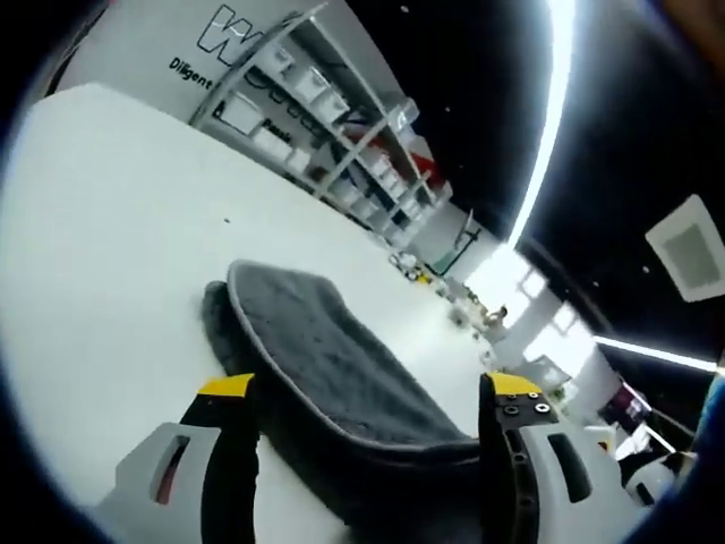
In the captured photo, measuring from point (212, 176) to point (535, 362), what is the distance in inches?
64.73

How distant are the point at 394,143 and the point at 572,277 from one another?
496.4 centimetres

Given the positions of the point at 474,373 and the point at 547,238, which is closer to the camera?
the point at 474,373

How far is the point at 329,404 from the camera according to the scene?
0.472ft

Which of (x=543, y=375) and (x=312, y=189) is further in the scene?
(x=312, y=189)

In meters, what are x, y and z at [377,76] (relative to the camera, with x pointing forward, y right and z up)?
(2.390, 0.149, 2.554)

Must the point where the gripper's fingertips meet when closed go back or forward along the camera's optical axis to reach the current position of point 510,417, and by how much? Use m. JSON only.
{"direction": "back", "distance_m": 0.060}

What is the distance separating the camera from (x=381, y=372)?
0.22 metres

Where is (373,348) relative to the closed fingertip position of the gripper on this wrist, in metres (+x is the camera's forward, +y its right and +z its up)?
(0.115, 0.010, -0.029)

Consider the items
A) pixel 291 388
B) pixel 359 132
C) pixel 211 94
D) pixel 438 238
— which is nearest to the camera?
pixel 291 388

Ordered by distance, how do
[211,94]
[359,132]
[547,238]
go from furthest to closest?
[547,238] > [359,132] > [211,94]

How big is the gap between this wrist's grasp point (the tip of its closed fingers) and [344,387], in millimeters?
61

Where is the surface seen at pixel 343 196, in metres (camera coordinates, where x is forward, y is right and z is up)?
(3.025, -0.296, 0.970)

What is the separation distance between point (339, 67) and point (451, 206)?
15.600 ft

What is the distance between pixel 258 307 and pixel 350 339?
3.99 inches

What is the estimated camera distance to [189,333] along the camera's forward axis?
13.1cm

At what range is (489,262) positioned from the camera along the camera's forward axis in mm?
5536

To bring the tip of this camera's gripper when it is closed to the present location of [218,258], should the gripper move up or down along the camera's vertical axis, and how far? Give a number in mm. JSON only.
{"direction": "up", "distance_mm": 63}

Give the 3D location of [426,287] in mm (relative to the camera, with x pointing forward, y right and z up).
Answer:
(1500, 383, -104)

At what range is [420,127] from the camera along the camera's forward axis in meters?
3.64

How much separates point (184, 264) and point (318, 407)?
0.554 feet

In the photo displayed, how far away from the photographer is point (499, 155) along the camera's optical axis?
2912 millimetres

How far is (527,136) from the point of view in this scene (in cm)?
208.5

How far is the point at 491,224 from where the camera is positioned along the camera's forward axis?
5.50 metres

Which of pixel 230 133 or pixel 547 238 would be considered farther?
pixel 547 238

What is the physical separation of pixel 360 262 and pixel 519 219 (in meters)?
4.11

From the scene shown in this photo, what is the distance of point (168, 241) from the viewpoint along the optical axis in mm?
172
